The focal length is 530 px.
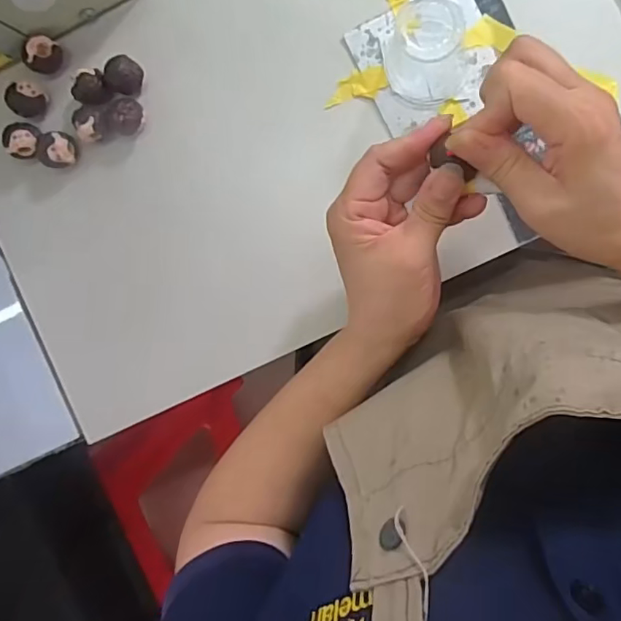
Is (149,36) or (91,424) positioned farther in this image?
(91,424)

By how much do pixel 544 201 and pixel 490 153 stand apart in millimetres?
33

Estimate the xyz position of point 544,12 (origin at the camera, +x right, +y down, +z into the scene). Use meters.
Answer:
(0.158, -0.201, 0.320)

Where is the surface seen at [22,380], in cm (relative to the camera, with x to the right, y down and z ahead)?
(-20.6, 4.5, 42.7)

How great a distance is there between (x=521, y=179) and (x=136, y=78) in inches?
10.92

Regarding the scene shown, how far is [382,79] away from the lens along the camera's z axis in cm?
34.3

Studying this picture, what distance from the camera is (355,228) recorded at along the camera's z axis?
0.277 meters

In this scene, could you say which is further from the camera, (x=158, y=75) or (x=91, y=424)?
(x=91, y=424)

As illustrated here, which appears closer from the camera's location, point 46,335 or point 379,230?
point 379,230

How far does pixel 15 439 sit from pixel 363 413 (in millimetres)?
275

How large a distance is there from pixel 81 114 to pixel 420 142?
25.1 cm

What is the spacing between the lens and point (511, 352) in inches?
9.30

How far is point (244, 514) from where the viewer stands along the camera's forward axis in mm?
355

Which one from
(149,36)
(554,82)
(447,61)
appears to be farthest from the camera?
(149,36)

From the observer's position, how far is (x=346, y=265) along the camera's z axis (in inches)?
11.44

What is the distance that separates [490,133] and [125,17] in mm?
290

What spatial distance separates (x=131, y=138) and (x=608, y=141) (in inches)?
12.43

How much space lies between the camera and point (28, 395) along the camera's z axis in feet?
1.396

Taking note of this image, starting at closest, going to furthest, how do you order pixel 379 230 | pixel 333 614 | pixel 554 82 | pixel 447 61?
1. pixel 554 82
2. pixel 333 614
3. pixel 379 230
4. pixel 447 61

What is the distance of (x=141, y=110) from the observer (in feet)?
1.219

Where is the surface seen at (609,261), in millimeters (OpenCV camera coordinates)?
(144, -24, 241)

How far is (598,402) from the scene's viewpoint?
0.189m

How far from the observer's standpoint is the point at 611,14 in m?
0.310
